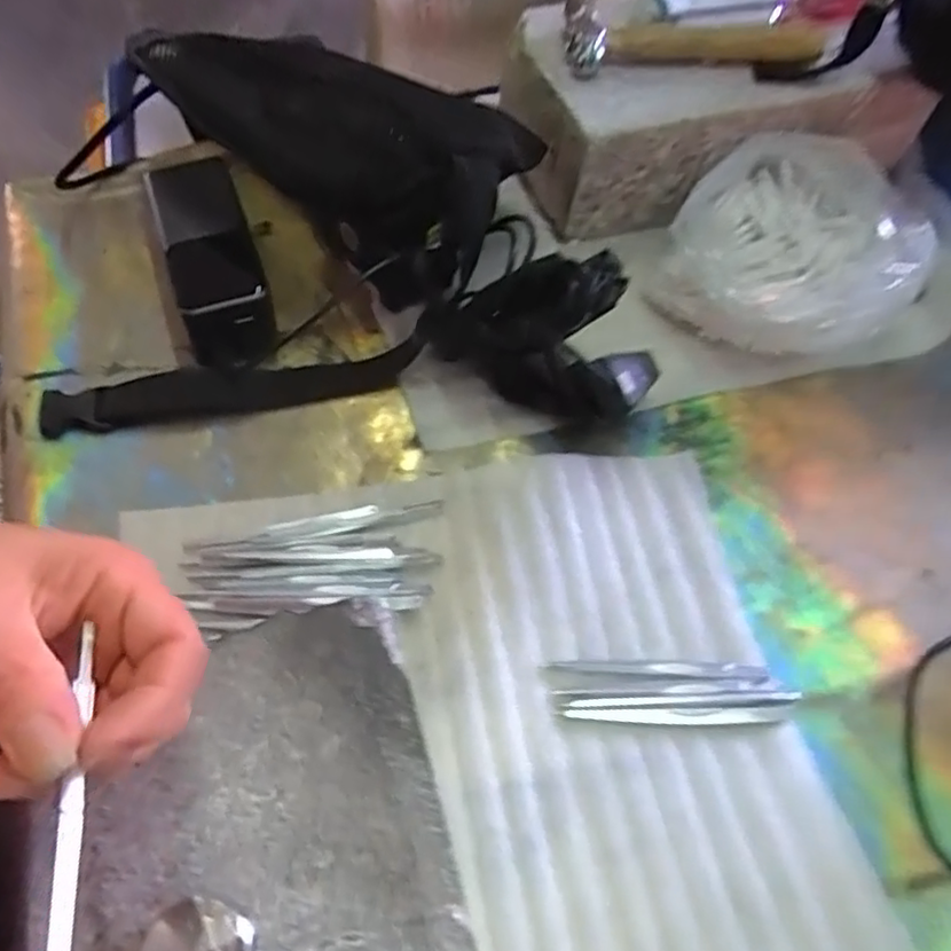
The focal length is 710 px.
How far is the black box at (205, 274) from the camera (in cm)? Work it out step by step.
Opposite edges: (187, 161), (239, 364)
Physical size ≈ 12.9 cm
Size in pixels = sqrt((239 - 187)^2 + (364 - 161)^2) = 210 px
Depth = focal length * physical size / size in pixels = 710 * 12.9 / 210 = 43.6 cm
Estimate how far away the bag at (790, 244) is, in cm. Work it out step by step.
Opposite edges: (656, 265), (935, 265)
Physical size ≈ 16.8 cm
Size in pixels = 935 - 656 = 279 px
Depth = focal length * physical size / size in pixels = 710 * 16.8 / 279 = 42.8 cm
